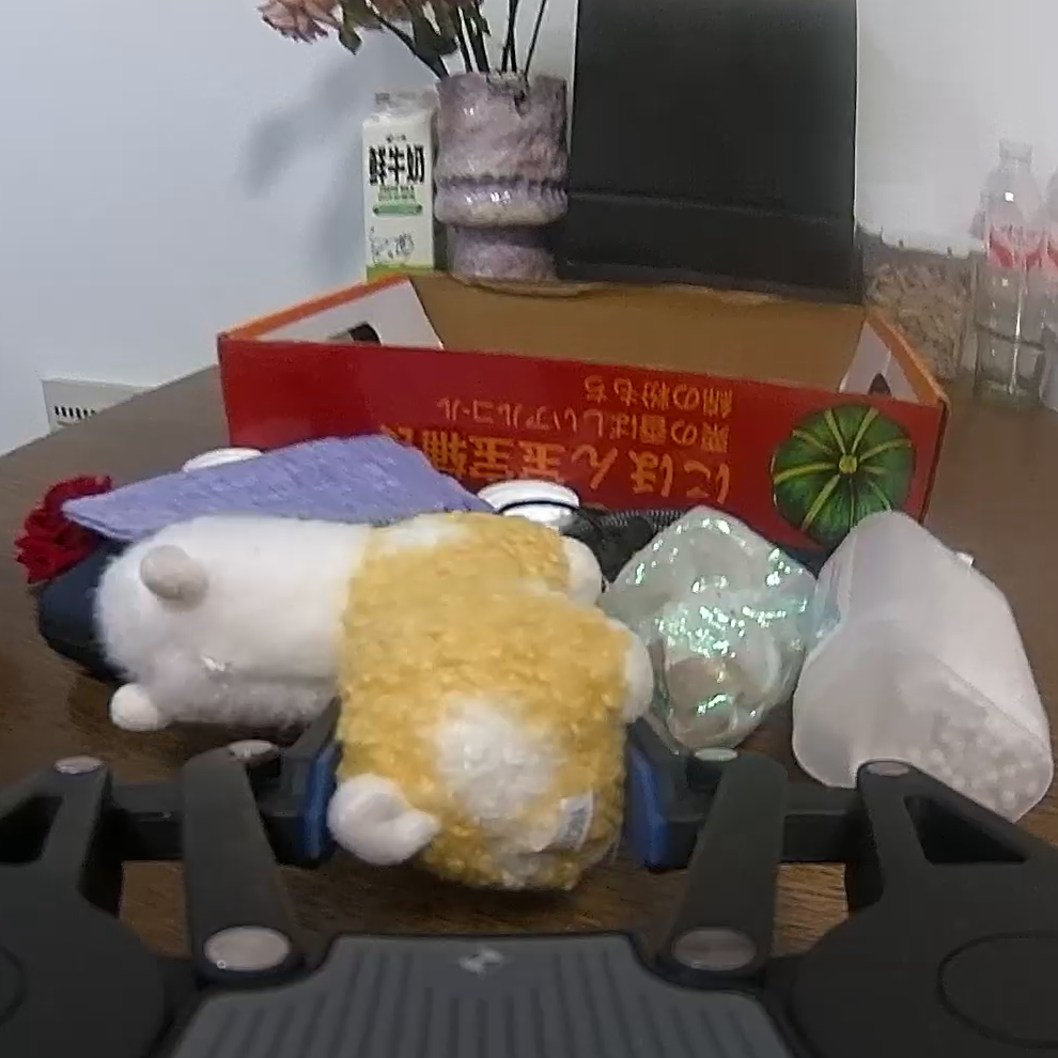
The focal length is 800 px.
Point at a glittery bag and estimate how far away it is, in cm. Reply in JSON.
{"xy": [718, 623], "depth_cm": 18.6}
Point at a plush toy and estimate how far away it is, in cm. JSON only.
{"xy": [440, 666], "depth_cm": 12.3}
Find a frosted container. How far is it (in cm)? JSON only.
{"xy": [932, 677], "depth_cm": 15.7}
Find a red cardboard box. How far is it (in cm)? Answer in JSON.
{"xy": [590, 441], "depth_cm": 33.0}
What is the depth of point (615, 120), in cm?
62.2
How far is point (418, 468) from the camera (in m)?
0.318
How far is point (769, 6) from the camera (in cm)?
52.4
